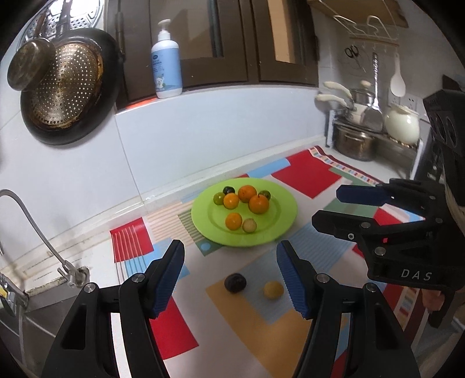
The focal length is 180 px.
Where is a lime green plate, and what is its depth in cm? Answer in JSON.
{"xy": [279, 227], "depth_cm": 31.7}
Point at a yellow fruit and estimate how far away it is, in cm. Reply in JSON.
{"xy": [273, 290], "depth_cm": 21.2}
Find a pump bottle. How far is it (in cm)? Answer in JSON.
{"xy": [165, 67], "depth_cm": 27.0}
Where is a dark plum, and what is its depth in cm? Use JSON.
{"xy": [234, 283], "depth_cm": 22.6}
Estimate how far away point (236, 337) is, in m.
0.178
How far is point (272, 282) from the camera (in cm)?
22.4
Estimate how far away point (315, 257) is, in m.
0.266
